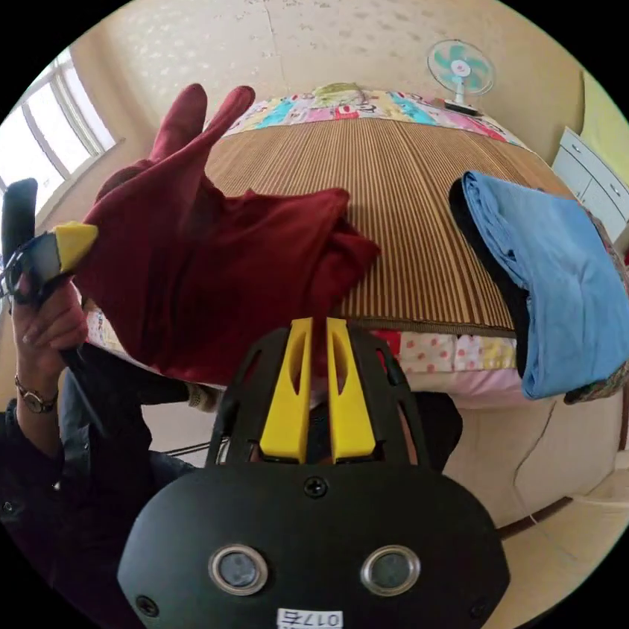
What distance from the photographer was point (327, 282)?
0.25 meters

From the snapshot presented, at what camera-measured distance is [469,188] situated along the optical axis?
9.05 inches

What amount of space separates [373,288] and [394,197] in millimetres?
218

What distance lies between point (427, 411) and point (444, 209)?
13.94 inches

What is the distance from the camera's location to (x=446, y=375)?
213 millimetres

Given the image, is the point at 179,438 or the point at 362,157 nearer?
the point at 362,157

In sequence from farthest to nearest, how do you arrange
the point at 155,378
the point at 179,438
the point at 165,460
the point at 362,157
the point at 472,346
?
1. the point at 179,438
2. the point at 155,378
3. the point at 362,157
4. the point at 165,460
5. the point at 472,346

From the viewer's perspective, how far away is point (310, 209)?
1.000 feet

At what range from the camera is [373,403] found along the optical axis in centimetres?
7.0

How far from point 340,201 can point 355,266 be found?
0.13 meters

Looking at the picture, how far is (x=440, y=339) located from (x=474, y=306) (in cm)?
7.6

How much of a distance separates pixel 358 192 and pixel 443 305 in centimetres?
26.7

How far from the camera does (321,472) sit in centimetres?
4.5

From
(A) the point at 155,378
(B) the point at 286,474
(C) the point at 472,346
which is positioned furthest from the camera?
(A) the point at 155,378

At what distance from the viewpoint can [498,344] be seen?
206 mm

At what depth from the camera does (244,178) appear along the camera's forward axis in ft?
1.52

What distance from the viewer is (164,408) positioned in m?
0.90

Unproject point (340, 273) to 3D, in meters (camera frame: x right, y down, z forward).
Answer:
(0.033, -0.052, 0.258)

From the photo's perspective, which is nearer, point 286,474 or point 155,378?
point 286,474

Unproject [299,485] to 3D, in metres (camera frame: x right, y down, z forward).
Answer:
(-0.004, 0.043, 0.042)

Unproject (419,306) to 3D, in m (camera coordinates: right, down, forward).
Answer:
(0.130, -0.011, 0.239)

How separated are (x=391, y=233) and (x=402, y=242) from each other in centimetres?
2.4

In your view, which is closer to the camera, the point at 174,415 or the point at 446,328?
the point at 446,328
